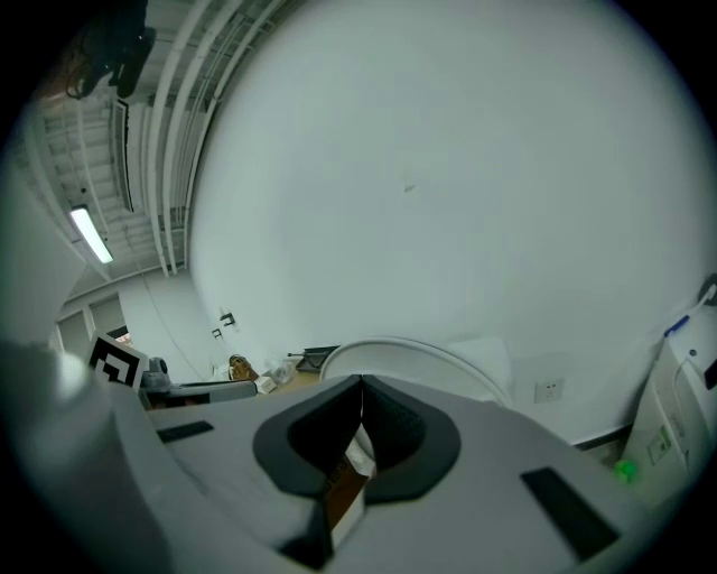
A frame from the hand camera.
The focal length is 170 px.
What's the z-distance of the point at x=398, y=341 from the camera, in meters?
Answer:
0.216 m.
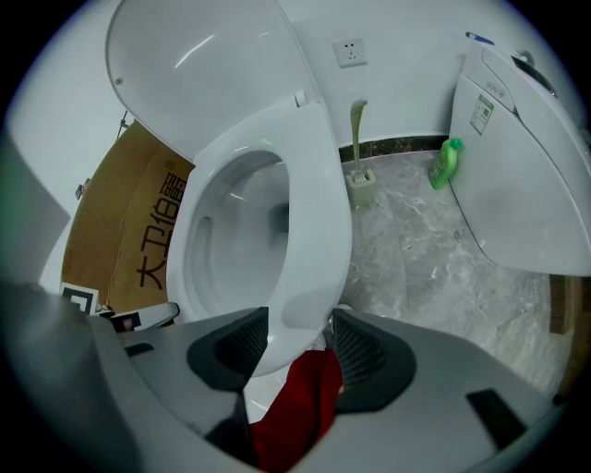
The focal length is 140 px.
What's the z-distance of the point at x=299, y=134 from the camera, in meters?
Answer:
0.169 m.
